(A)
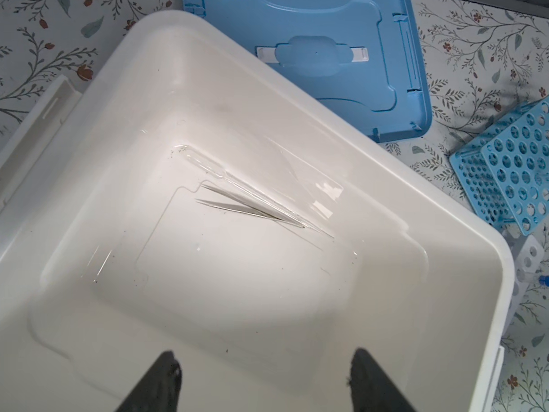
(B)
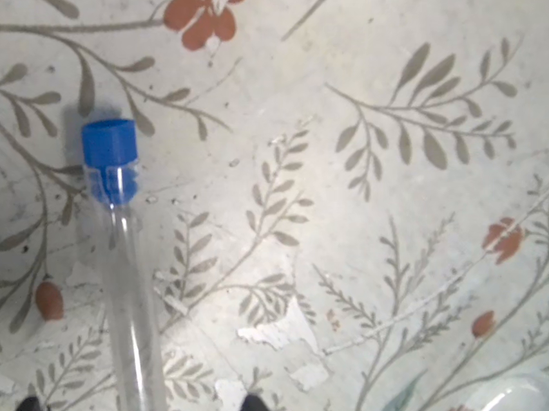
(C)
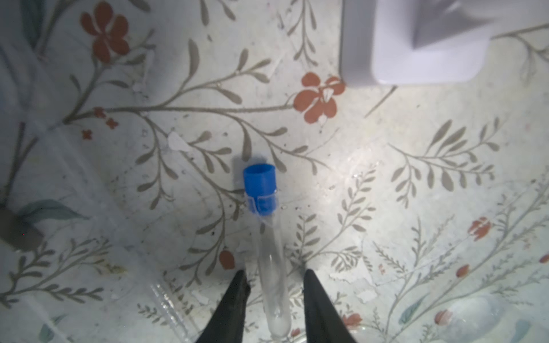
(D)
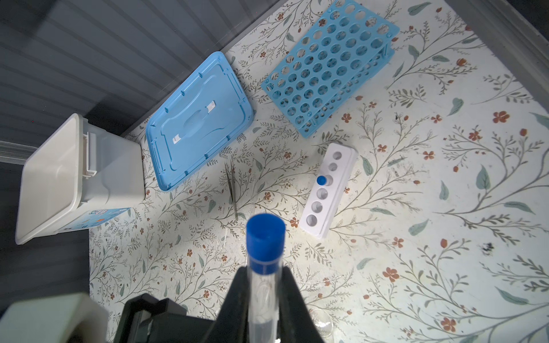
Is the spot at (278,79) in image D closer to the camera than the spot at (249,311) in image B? No
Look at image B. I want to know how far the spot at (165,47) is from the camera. 9.8 centimetres
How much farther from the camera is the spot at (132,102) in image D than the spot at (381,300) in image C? 52.2 centimetres
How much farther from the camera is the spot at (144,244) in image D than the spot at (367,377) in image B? 40.0 centimetres
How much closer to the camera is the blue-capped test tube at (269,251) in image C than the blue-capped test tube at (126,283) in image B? 2.3 centimetres
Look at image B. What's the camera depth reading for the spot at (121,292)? 11.1 centimetres
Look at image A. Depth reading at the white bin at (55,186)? 15.9 centimetres
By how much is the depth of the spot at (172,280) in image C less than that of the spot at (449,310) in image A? 17.9 centimetres
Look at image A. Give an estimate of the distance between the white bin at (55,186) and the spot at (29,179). 1.2 centimetres
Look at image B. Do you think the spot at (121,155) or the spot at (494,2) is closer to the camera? The spot at (121,155)
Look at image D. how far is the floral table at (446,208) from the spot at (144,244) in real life 67.7 centimetres
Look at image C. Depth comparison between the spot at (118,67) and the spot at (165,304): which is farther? The spot at (165,304)
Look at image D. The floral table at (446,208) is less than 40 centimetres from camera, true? Yes
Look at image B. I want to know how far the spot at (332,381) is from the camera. 14.3 centimetres
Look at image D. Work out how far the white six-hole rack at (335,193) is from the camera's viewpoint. 30.0 centimetres
